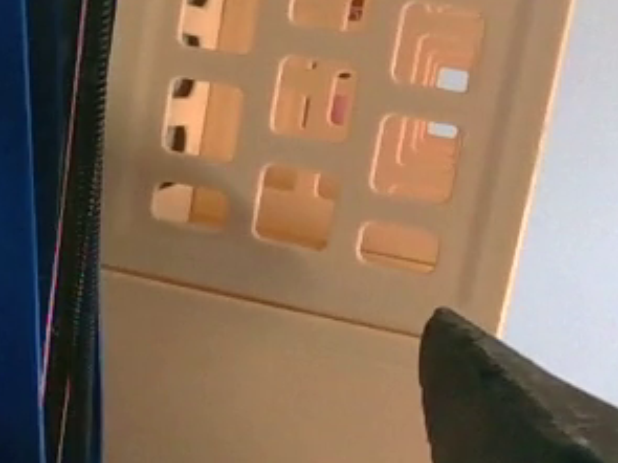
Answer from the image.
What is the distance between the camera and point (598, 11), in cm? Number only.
72.7
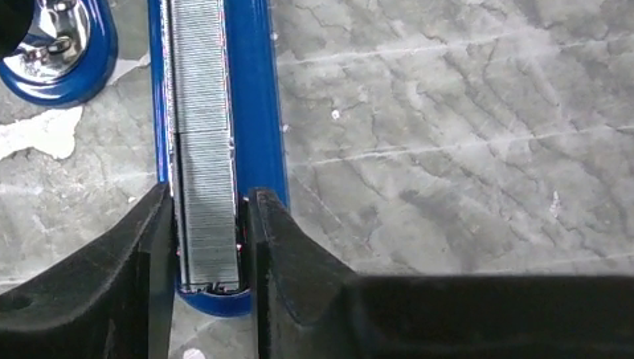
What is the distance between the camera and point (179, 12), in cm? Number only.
13.6
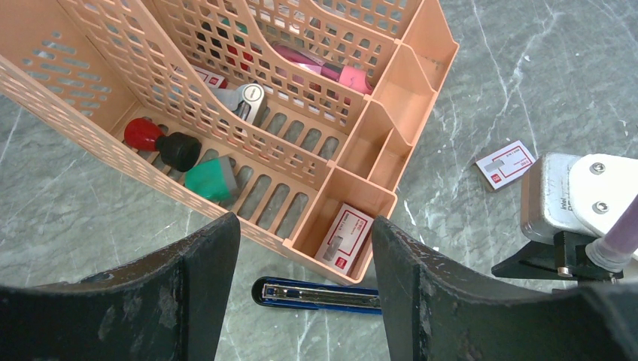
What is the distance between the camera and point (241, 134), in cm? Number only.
32.8
